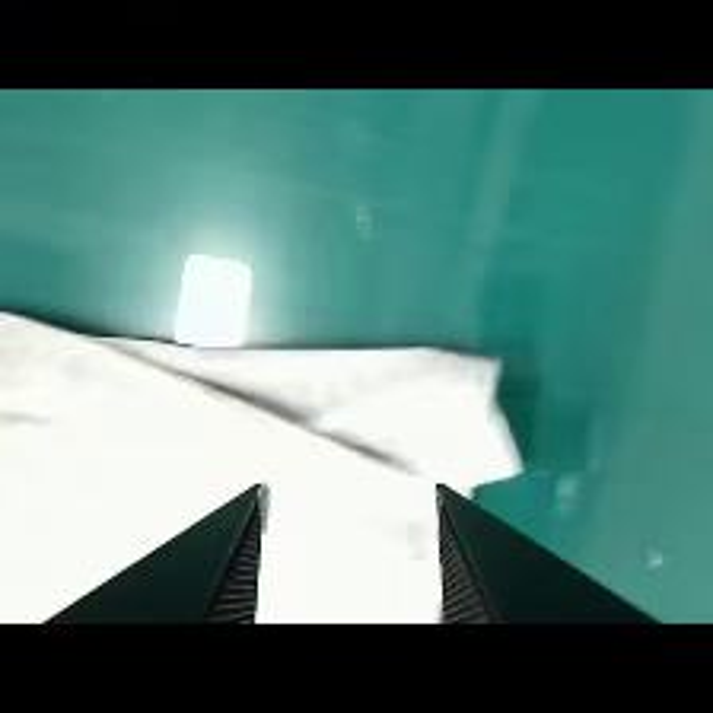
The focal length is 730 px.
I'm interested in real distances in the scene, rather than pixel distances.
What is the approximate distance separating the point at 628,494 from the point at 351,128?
0.604ft

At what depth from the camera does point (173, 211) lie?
1.037ft

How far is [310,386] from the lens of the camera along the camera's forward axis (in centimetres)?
30.7

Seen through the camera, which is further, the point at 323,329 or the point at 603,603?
the point at 323,329

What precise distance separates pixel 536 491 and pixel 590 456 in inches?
1.00

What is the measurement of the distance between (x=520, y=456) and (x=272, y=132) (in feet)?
0.551

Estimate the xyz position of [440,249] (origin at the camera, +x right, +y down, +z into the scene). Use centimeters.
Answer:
(5.3, -5.9, 29.5)

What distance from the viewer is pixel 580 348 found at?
0.288 meters

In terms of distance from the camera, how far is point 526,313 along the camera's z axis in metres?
0.291

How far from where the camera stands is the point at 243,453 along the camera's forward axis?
12.31 inches

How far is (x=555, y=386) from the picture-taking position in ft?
0.956

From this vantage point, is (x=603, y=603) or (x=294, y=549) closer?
(x=603, y=603)

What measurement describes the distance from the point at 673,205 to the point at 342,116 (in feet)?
0.432

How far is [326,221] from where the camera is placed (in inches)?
11.93

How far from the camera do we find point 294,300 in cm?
31.1

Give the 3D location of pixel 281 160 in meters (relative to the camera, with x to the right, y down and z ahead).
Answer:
(-0.012, -0.098, 0.303)

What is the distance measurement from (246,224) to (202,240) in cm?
2.1

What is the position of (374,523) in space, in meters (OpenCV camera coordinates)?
(0.027, 0.054, 0.307)

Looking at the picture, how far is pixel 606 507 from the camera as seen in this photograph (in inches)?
11.52

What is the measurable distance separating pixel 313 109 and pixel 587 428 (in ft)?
0.556

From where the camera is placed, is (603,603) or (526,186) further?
(526,186)
